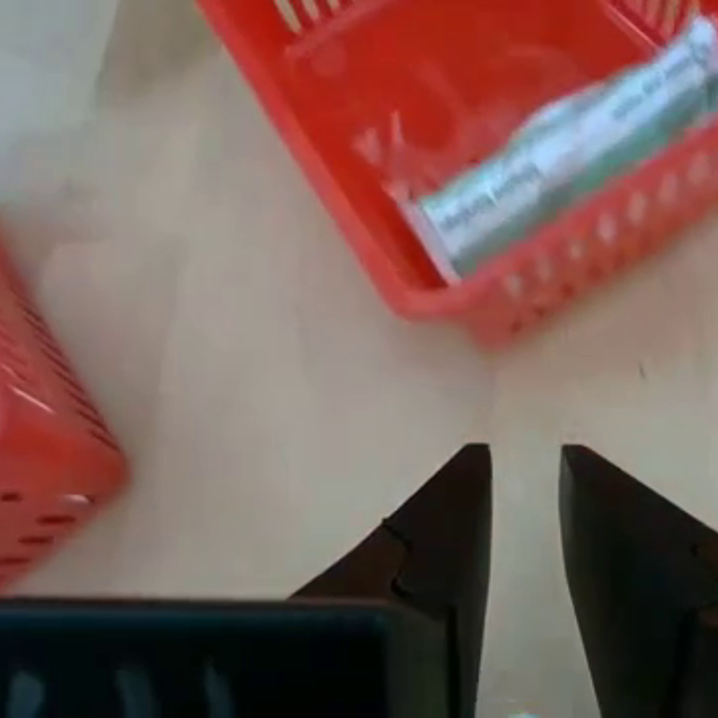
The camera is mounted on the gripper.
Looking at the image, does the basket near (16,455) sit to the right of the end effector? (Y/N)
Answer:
N.
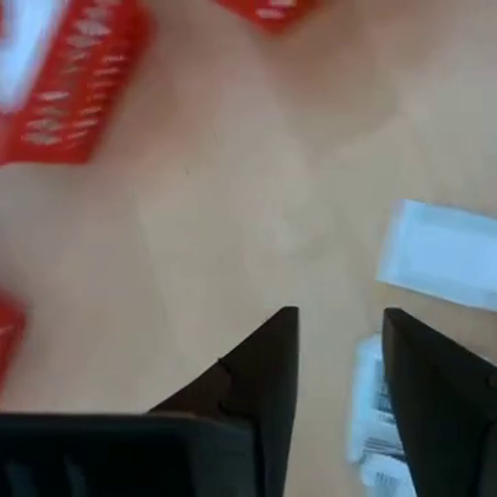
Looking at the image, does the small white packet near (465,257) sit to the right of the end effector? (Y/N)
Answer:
Y.
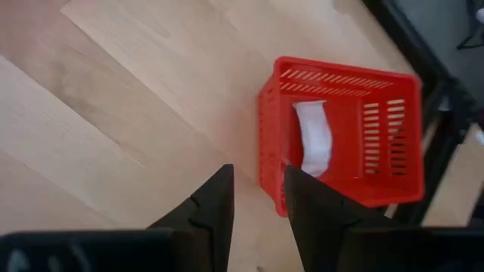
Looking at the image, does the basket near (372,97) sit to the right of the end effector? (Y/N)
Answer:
Y.
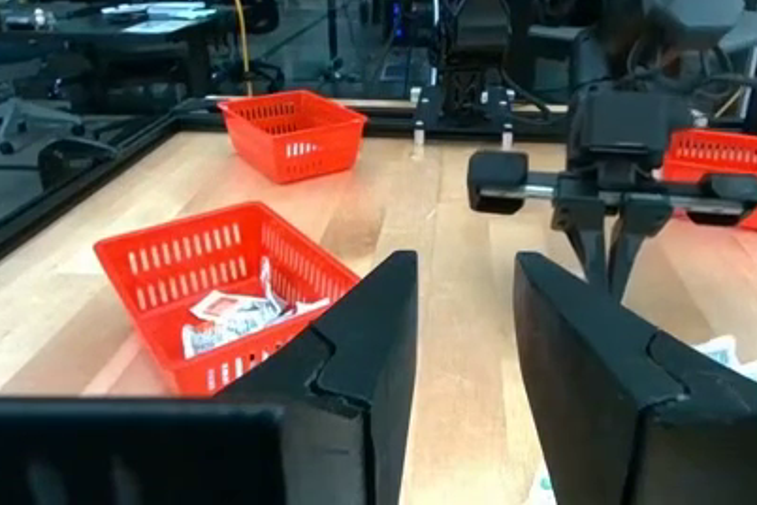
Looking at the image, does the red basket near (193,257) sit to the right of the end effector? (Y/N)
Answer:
N.
